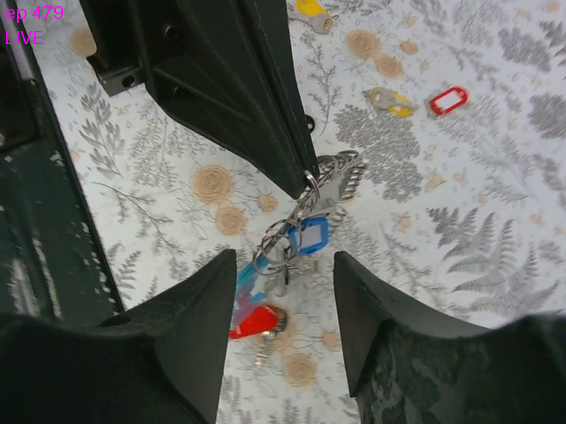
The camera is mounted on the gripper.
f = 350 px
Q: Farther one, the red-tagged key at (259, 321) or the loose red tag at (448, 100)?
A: the loose red tag
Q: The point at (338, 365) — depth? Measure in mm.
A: 301mm
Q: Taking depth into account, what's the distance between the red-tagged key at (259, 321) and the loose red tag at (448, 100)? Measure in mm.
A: 309mm
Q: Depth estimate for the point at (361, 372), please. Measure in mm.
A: 94mm
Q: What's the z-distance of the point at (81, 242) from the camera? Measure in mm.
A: 312mm
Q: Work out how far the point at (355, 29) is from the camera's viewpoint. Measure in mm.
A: 400mm
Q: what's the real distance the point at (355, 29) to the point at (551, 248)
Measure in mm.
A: 317mm
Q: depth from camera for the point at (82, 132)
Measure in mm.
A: 341mm
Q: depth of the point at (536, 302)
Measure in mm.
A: 329mm
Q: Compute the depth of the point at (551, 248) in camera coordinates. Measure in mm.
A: 345mm
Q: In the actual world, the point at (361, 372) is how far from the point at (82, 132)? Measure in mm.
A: 356mm
